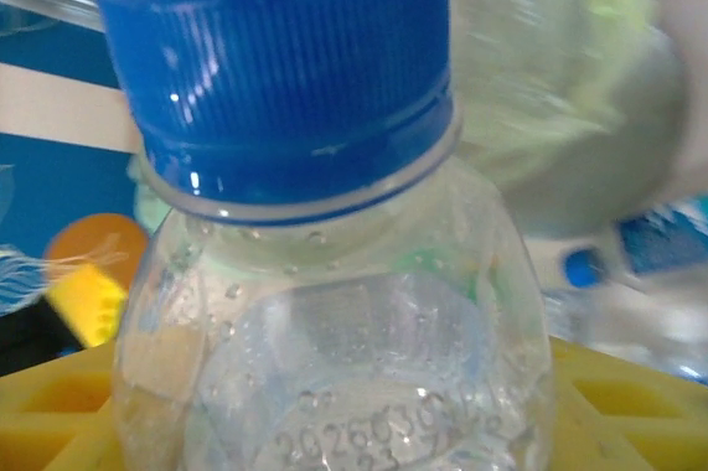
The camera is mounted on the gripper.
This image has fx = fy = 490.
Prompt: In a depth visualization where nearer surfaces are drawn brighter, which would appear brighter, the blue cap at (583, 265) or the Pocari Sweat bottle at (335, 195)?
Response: The Pocari Sweat bottle.

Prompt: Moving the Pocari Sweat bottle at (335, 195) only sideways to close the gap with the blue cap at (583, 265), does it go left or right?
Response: Right.

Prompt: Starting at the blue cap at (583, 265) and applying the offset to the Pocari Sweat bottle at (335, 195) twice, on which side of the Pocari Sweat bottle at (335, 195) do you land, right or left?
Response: Left.

